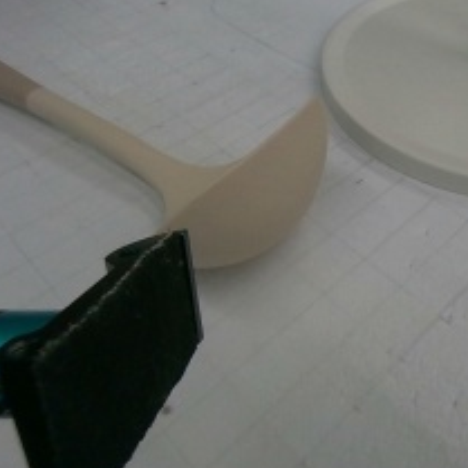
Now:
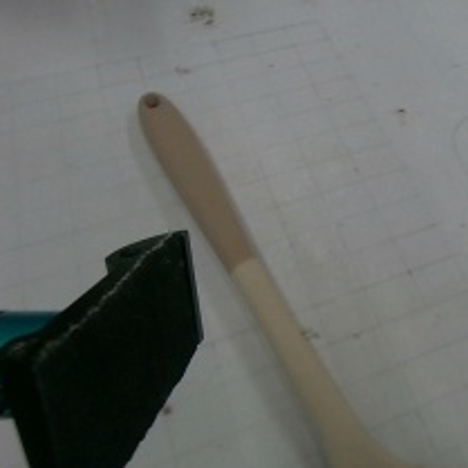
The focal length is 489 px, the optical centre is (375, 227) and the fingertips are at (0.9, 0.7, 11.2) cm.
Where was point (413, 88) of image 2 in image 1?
out of view
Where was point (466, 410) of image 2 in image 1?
[262, 139]
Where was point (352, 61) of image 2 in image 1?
out of view
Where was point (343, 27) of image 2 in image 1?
out of view
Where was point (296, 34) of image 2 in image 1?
out of view
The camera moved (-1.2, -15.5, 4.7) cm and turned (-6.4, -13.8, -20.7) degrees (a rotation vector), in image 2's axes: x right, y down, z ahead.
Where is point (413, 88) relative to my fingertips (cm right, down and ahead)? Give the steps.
In image 1: out of view, so can't triangulate
Depth by eye: about 30.2 cm
Right of the camera = (x - centre x) * depth / focal length = (413 - 375) * 30.2 / 489 = 2.3 cm
Down from the camera = (y - centre y) * depth / focal length = (88 - 227) * 30.2 / 489 = -8.6 cm
Offset = (right, down, depth) - fingertips = (2.3, -8.6, 30.2) - (0.9, 0.7, 11.2) = (1.4, -9.3, 19.0) cm
Between the fingers? no
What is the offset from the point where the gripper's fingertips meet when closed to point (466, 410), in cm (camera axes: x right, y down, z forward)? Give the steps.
In image 1: (262, 139)
Lens distortion: small
Corrected for the turn = (262, 139) rotated by (6.4, 13.8, 20.7) degrees = (426, 70)
Shift in y = 70 - 410 = -340 px
Pixels from centre = 70 - 227 = -157 px
Depth = (focal length * move down - pixels from centre * move ahead) / shift = (489 * (-15.5) - (-157) * 4.7) / (-340) = (-7579.5 - (-737.9)) / (-340) = -6841.6 / (-340) = 20.1 cm
Right of the camera = (x - centre x) * depth / focal length = (466 - 375) * 20.1 / 489 = 3.7 cm
Down from the camera = (y - centre y) * depth / focal length = (410 - 227) * 20.1 / 489 = 7.5 cm
Offset = (right, down, depth) - fingertips = (3.7, 7.5, 20.1) - (0.9, 0.7, 11.2) = (2.8, 6.8, 8.9) cm
Between the fingers? no
